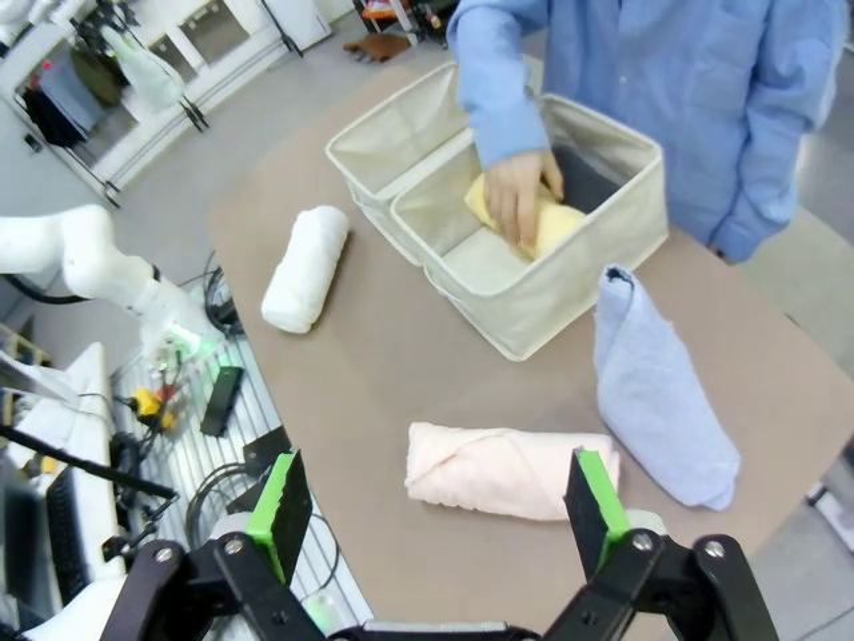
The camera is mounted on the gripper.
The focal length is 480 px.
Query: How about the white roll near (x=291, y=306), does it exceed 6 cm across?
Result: Yes
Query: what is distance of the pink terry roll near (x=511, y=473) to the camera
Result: 17.4 in from the camera.
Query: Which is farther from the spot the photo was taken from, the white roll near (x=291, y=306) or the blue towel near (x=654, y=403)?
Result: That would be the white roll.
